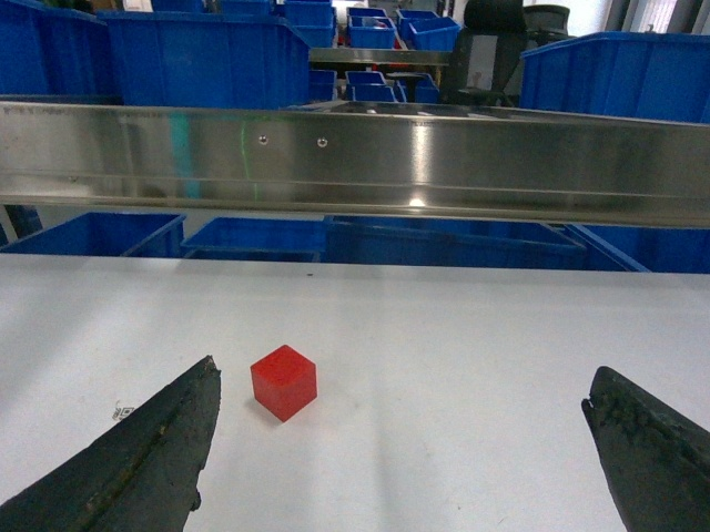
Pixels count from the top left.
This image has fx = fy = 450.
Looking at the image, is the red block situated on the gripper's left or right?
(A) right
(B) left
(B)
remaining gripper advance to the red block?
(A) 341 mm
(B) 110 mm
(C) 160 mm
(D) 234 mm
(C)
